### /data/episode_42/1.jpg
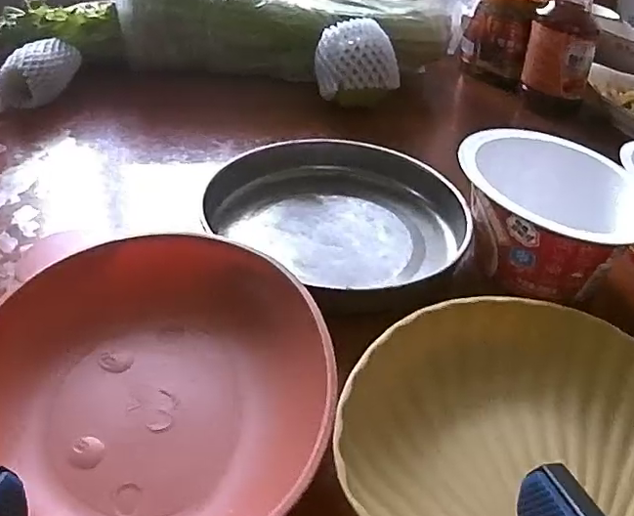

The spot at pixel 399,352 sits 0.221 m from the camera.
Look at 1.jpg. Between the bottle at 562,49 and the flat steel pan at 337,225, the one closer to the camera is the flat steel pan.
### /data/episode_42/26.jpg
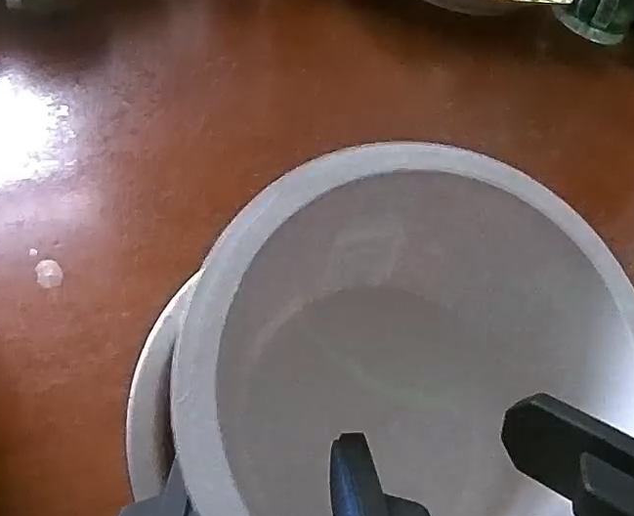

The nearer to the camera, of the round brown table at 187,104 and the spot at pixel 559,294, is the spot at pixel 559,294.
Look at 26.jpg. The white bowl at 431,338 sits 0.159 m from the camera.
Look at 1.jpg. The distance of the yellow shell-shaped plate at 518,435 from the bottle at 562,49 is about 0.376 m.
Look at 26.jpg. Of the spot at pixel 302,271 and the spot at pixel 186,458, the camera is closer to the spot at pixel 186,458.
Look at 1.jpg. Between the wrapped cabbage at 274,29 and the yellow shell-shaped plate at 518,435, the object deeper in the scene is the wrapped cabbage.
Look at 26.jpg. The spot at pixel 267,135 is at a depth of 0.289 m.
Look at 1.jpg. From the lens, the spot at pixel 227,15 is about 0.445 m away.
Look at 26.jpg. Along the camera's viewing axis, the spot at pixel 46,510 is 0.159 m out.
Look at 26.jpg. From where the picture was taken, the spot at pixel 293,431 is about 0.142 m away.
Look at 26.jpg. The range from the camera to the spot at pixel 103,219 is 0.237 m.
